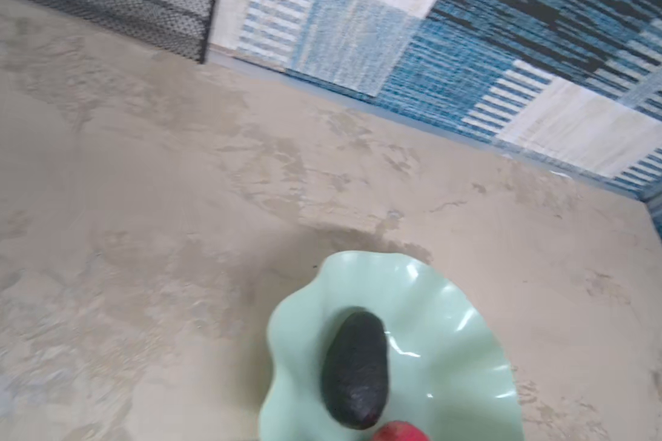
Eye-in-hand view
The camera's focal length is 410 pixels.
I'm curious, is the dark avocado located at (356, 383) wider than 0.07 m?
1: No
2: Yes
=> 1: No
To sit in the horizontal centre of the image, should the fruit bowl located at (453, 383) move right or left?
1: right
2: left
=> 2: left
